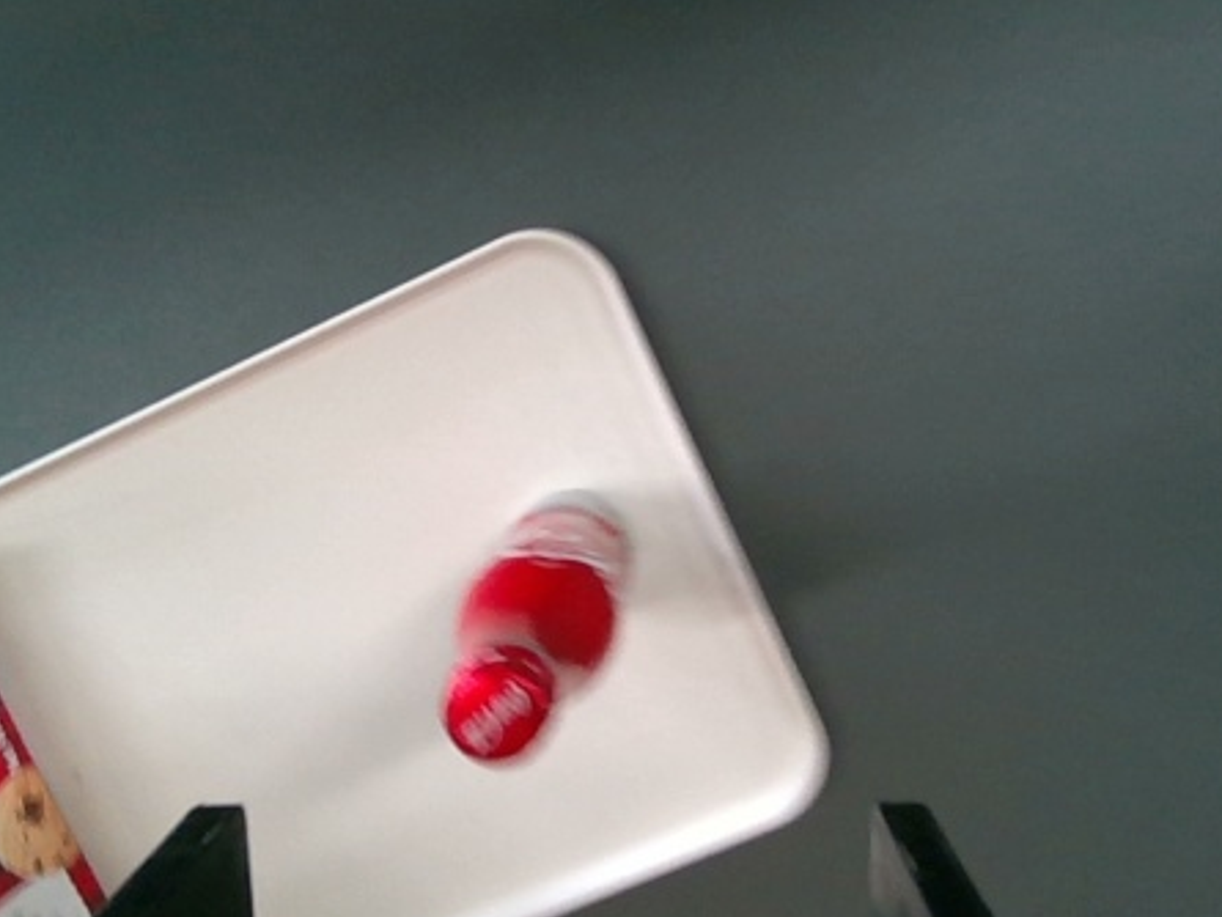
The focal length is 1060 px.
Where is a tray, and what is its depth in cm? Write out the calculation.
Pixel: (221, 544)
Opposite edges: (63, 806), (712, 496)
Size in the image = sqrt((712 - 63)**2 + (806 - 496)**2) = 719 px
Real size ~ 31.3 cm
Depth = focal length * real size / size in the image = 1060 * 31.3 / 719 = 46.1 cm
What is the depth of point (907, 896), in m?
0.116
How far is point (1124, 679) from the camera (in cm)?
44.7
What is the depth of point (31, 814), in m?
0.442
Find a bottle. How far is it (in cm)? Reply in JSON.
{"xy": [517, 638], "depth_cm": 31.2}
